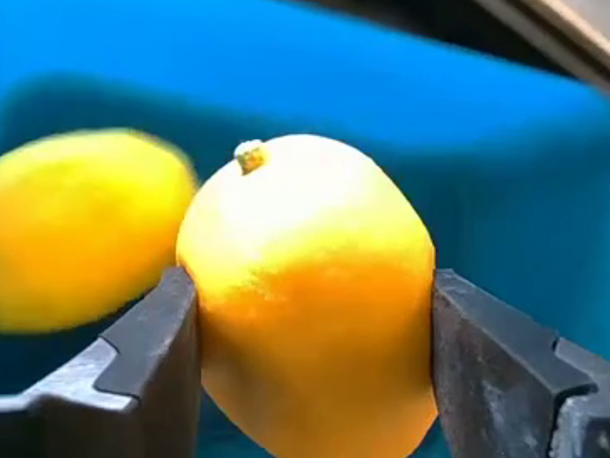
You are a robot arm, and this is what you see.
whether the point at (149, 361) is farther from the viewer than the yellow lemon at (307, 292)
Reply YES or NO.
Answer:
NO
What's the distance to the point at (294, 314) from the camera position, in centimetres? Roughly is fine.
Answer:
9 centimetres
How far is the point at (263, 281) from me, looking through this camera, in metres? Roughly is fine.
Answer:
0.09 metres
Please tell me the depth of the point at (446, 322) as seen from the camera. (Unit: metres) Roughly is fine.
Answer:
0.09 metres
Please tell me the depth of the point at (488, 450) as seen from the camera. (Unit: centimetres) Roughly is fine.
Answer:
8 centimetres
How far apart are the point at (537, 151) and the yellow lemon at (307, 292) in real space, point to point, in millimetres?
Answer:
119 millimetres
